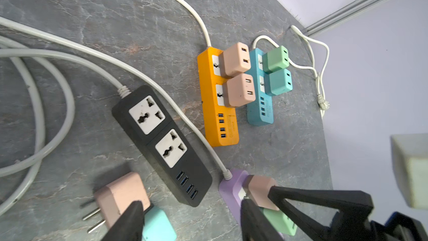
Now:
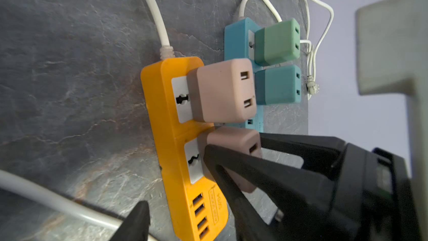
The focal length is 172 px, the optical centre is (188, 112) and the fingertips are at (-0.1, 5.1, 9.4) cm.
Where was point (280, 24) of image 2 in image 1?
[275, 49]
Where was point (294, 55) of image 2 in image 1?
[284, 64]
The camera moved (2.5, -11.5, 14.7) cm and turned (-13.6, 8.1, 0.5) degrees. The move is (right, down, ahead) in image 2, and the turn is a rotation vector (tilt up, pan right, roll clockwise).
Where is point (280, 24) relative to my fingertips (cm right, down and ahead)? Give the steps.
In image 1: (275, 49)
Lens distortion: small
With the camera's turn undone = (275, 49) rotated by (13.6, -8.1, -0.5) degrees = (254, 2)
Disparity in x = 254 - 280 = -26 px
Pixels from centre = 254 - 188 = 66 px
Depth = (focal length * move right - pixels from centre * move ahead) / disparity = (172 * 2.5 - 66 * 14.7) / (-26) = (430 - 970.2) / (-26) = -540.2 / (-26) = 20.8 cm
Right of the camera: about 11.1 cm
Down from the camera: about -10.0 cm
Offset = (right, down, depth) - fingertips = (11.1, -10.0, 20.8) - (-0.1, 5.1, 9.4) = (11.2, -15.1, 11.4) cm
Is that point where the fingertips would close? no
